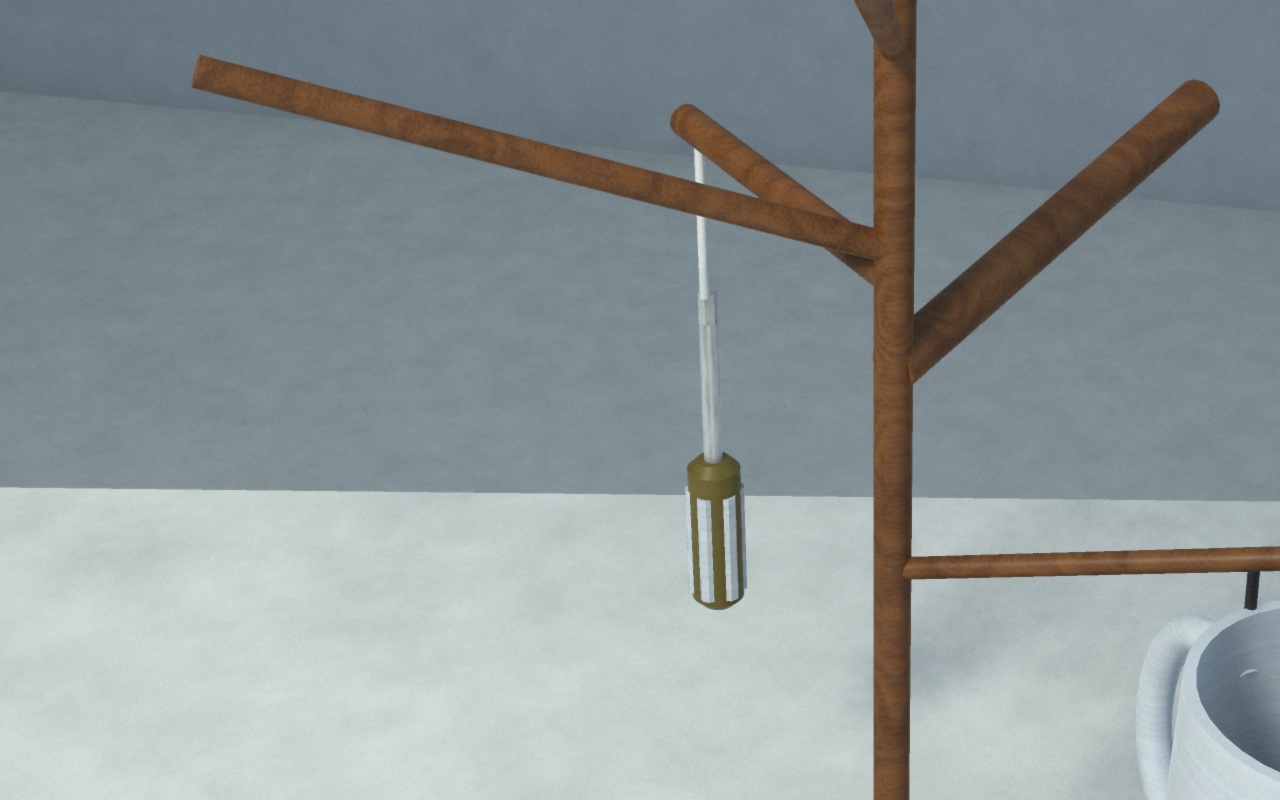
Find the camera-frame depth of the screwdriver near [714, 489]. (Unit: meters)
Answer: About 0.689 metres
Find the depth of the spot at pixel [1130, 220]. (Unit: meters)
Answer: About 3.203 metres
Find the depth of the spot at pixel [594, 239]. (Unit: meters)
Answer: About 3.233 metres
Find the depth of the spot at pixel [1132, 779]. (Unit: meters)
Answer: About 0.782 metres
